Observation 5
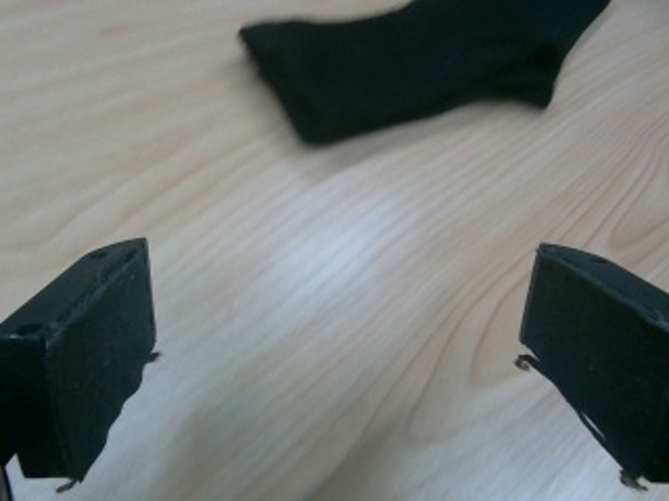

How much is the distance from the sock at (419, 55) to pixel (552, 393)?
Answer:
The distance is about 16.6 cm.
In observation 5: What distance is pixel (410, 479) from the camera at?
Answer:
11.9 cm, roughly.
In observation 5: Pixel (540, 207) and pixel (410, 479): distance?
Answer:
About 12.1 cm.
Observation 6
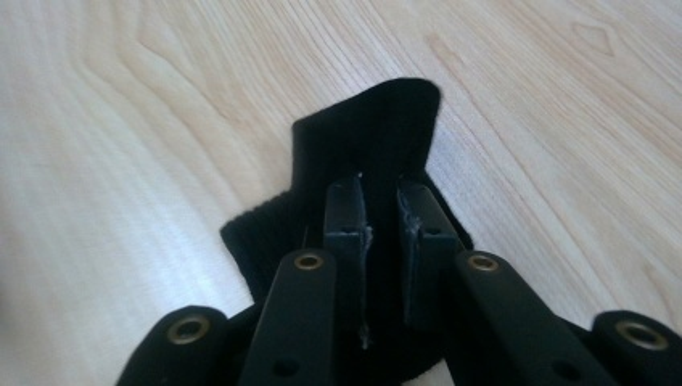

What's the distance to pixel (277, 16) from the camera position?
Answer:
Depth: 15.8 cm.
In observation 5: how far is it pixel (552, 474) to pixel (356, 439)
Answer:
approx 5.4 cm
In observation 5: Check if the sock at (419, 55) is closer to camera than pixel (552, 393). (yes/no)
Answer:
no
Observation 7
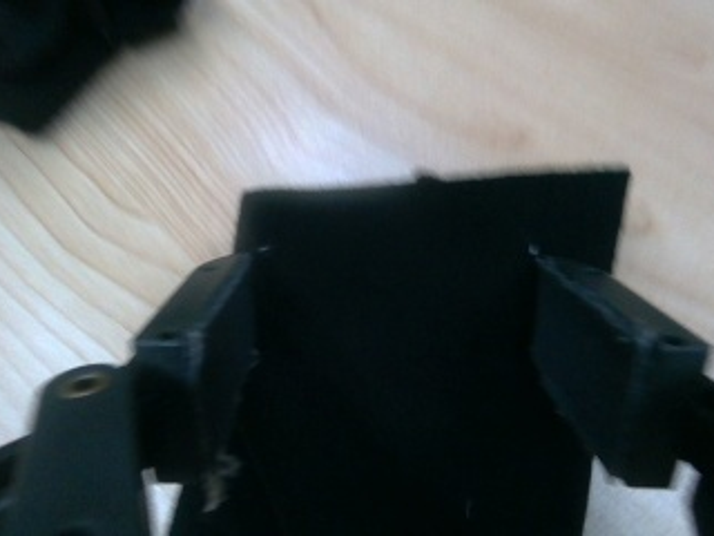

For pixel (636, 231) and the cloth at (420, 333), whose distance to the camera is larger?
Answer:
Pixel (636, 231) sits farther back.
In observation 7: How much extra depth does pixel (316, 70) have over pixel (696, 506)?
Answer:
by 9.5 cm
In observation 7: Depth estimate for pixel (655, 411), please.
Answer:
6.6 cm or so.
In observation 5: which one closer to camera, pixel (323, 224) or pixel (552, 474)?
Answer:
Pixel (552, 474) is nearer.
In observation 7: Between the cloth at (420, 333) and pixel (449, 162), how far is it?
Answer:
6.5 cm
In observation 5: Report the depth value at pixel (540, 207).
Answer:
Pixel (540, 207) sits about 18.8 cm away.
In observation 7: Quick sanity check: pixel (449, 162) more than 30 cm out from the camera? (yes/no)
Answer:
no
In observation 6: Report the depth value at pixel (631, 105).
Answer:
The depth is 13.8 cm.
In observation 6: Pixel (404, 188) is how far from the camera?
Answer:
9.5 cm or so.
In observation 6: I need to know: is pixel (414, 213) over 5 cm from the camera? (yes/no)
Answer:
yes
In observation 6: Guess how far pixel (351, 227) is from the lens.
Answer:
The depth is 7.8 cm.
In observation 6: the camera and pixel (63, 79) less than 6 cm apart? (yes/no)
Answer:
no
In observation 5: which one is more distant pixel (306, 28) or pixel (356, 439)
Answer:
It's pixel (306, 28).
